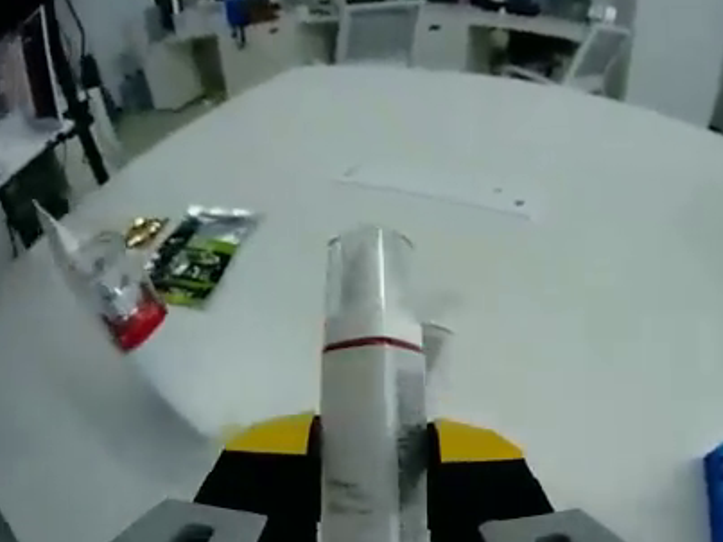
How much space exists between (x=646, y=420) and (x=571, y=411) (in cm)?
6.9

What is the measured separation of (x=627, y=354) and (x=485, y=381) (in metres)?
0.133

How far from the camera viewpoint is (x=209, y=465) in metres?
0.235

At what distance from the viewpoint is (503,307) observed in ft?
1.046

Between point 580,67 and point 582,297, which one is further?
point 580,67

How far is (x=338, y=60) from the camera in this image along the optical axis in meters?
1.565

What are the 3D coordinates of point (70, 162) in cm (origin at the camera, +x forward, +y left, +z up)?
(150.5, 154.6, 53.5)

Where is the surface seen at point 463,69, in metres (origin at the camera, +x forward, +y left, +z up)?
(2.001, -0.614, 1.218)

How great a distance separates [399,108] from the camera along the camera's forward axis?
0.682 metres

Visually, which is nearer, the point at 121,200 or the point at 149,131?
the point at 121,200

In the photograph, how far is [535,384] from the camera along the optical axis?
0.260 meters

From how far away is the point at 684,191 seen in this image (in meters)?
0.428

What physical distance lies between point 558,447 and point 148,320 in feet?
0.890

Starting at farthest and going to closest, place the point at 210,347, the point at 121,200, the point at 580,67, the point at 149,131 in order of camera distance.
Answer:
the point at 149,131 → the point at 580,67 → the point at 121,200 → the point at 210,347

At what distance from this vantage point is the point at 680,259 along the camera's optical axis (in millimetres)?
330

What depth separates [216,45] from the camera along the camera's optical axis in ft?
10.045

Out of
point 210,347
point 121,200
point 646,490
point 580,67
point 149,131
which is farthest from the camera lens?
point 149,131

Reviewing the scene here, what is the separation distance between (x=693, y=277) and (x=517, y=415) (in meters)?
0.284

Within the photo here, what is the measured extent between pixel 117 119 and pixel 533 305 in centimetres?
476.5

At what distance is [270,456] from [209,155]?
0.633 meters

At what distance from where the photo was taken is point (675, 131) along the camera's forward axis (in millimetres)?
595

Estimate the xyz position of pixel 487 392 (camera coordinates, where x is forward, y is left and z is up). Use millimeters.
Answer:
(263, -93, -92)

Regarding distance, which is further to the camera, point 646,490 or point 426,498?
point 646,490
